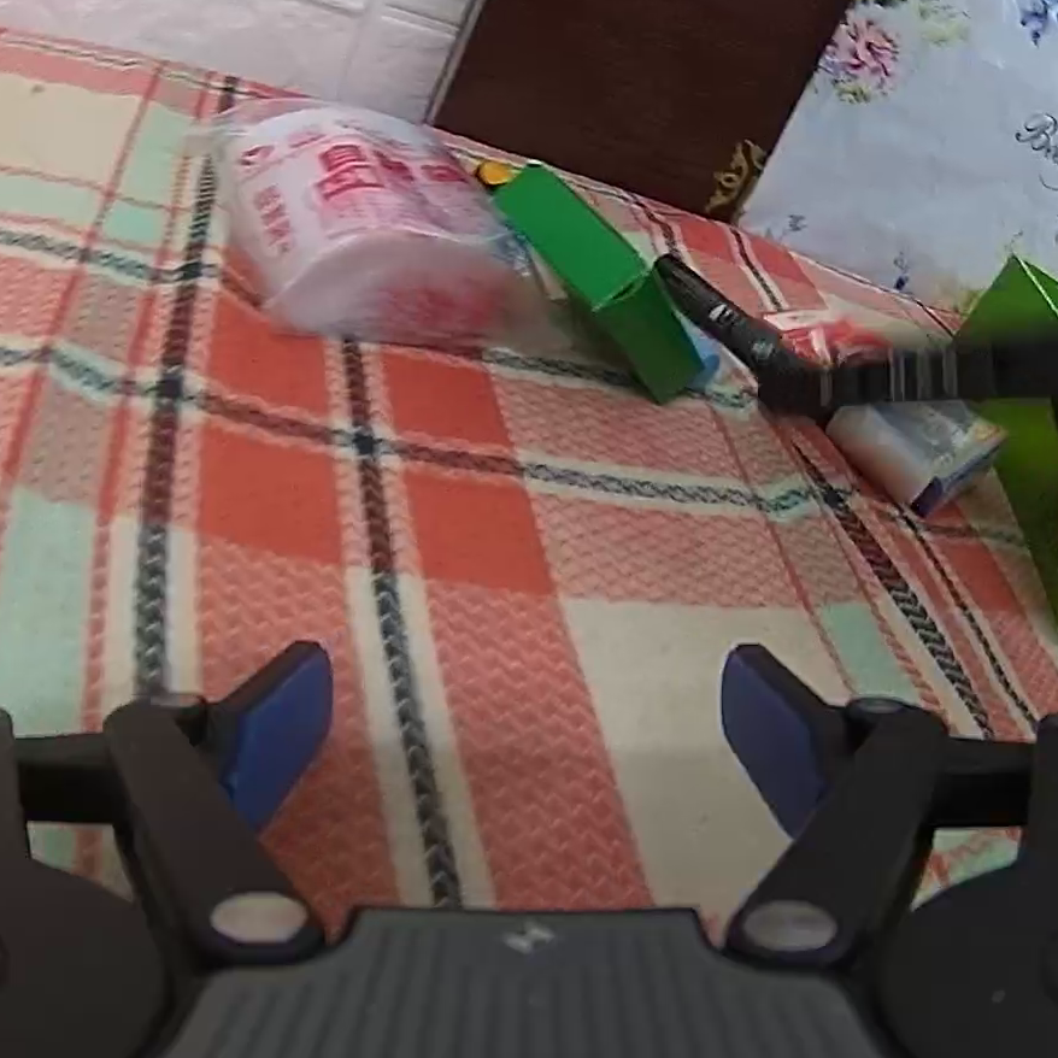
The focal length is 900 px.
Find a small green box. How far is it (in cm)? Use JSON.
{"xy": [595, 277], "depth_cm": 23.8}
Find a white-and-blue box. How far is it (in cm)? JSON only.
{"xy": [921, 446], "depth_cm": 29.2}
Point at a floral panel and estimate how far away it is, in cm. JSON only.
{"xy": [993, 133], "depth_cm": 45.7}
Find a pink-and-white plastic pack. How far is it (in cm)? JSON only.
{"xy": [354, 229], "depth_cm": 22.9}
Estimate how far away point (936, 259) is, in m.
0.518
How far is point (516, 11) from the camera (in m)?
0.381
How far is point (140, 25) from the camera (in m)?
0.360
